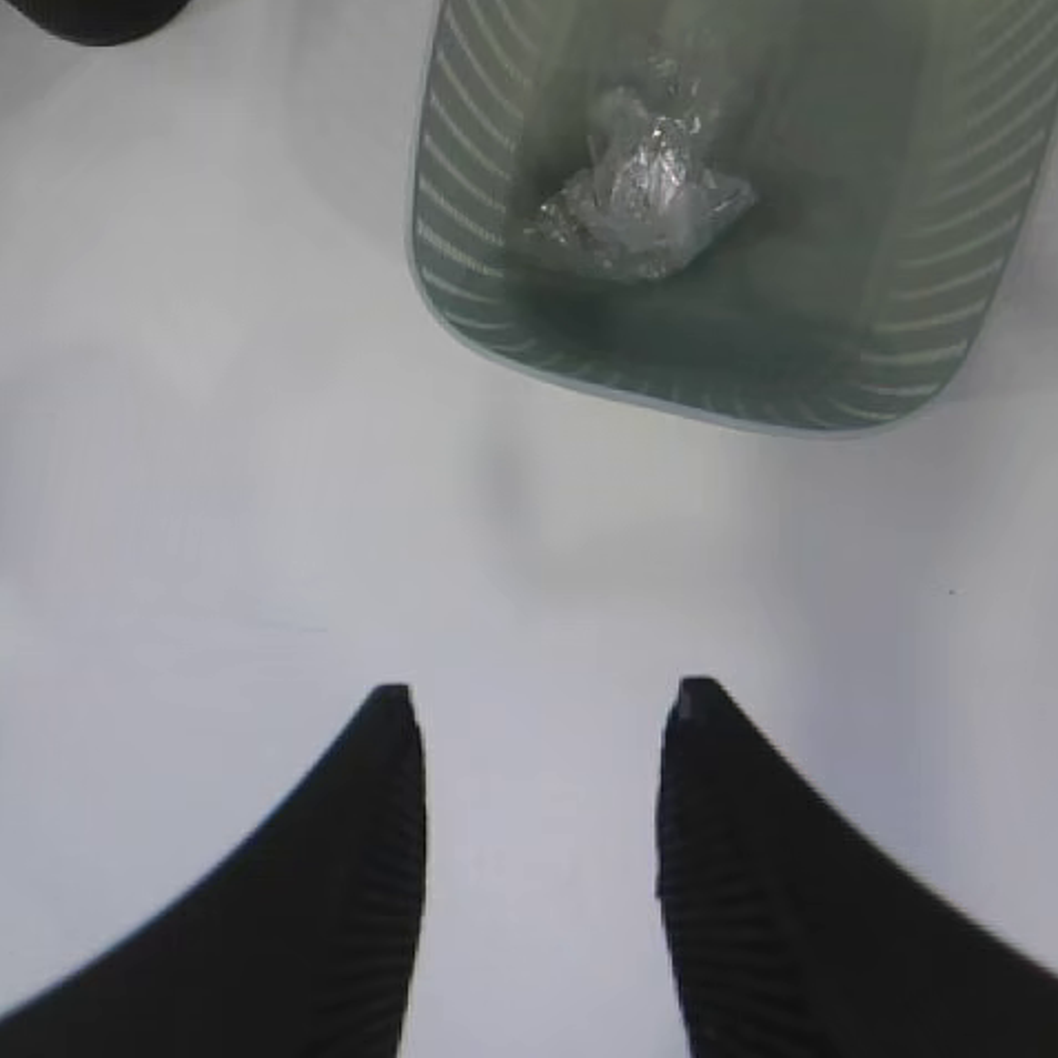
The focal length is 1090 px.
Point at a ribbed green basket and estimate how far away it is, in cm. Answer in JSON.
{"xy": [500, 285], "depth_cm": 35.5}
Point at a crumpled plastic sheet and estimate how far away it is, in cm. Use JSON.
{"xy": [642, 180], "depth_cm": 32.8}
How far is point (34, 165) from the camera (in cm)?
38.8
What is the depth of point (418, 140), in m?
0.28
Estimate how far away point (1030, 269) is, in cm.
35.5
